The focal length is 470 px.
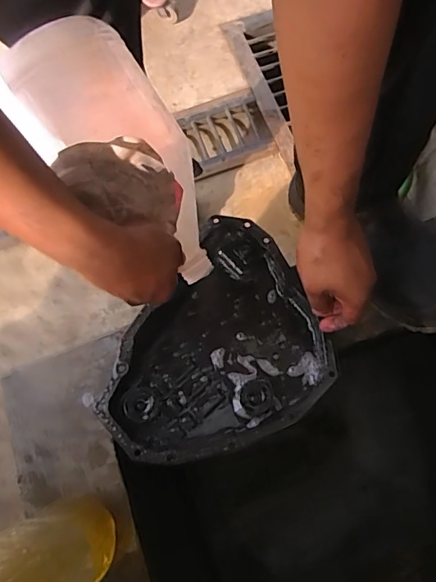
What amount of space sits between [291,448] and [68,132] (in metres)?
0.897

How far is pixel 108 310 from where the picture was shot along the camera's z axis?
1.156 metres

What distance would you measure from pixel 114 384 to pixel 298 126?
0.363 metres

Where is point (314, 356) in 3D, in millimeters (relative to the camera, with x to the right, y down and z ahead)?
(123, 82, 592)

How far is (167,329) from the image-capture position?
0.612 metres

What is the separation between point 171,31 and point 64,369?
1.163 m

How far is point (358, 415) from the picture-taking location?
3.644 ft

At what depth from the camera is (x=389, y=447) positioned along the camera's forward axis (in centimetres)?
107.2

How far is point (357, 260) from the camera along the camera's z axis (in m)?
0.446

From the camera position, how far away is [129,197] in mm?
416

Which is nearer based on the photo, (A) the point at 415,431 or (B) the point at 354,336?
(B) the point at 354,336

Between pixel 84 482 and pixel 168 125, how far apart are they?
426mm

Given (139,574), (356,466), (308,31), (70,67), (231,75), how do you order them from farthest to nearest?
(231,75) → (356,466) → (139,574) → (70,67) → (308,31)

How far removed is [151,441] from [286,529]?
61.8 centimetres

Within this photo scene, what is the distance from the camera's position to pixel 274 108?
1268mm

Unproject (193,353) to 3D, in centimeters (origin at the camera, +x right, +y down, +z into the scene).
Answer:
(-3.1, 7.9, 60.6)

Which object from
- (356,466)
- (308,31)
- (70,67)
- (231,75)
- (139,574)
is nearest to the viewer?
(308,31)

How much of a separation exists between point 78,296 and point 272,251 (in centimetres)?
69.8

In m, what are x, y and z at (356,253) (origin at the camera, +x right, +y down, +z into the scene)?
(0.135, -0.037, 0.445)

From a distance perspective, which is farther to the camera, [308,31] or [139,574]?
[139,574]

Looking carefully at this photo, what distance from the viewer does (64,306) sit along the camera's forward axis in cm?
117.2

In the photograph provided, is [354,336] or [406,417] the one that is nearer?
[354,336]

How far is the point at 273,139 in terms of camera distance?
4.178ft
